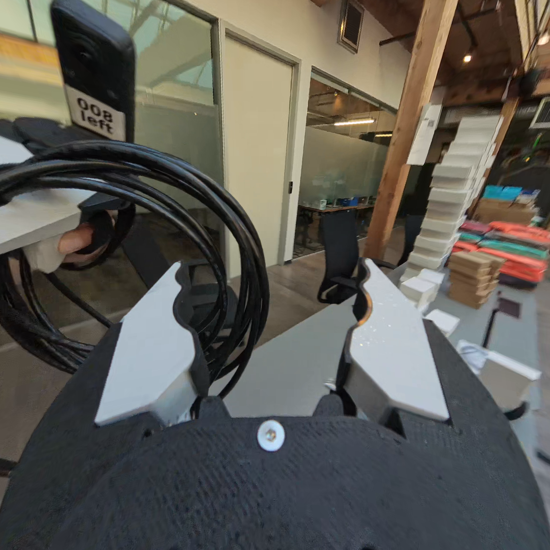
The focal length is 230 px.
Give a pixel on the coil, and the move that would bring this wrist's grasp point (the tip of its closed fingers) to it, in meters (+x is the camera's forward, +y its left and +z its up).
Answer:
(208,202), offset (-0.022, 0.036, 0.028)

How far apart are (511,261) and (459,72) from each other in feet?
19.490

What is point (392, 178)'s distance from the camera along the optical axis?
2154mm

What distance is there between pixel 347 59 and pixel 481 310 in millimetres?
3389

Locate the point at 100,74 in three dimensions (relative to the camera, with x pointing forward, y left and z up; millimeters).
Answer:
(162, 122, 141)

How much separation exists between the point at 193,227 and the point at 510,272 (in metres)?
2.165

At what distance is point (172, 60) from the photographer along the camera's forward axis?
1.814 metres

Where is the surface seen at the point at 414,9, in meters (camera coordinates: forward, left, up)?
(3.234, -1.949, 3.728)

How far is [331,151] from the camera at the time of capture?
3.415m

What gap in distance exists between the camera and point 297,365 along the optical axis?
31.96 inches

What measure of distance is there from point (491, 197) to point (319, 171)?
8.158ft

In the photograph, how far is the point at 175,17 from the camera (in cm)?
173.5

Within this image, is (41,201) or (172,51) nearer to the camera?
(41,201)

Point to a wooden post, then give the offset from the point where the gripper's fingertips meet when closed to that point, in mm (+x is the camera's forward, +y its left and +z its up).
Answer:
[407,134], offset (1824, -1139, 1193)

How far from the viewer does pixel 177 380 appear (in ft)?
0.215

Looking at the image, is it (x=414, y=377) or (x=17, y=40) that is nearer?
(x=414, y=377)

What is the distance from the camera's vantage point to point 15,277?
0.151 meters

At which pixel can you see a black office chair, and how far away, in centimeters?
(339,238), 169.4 centimeters

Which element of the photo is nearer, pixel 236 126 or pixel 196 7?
pixel 196 7

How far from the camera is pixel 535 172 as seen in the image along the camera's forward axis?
196.51 inches

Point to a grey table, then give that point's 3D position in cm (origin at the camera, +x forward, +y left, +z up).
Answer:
[291,357], at (84.7, -6.2, -30.2)
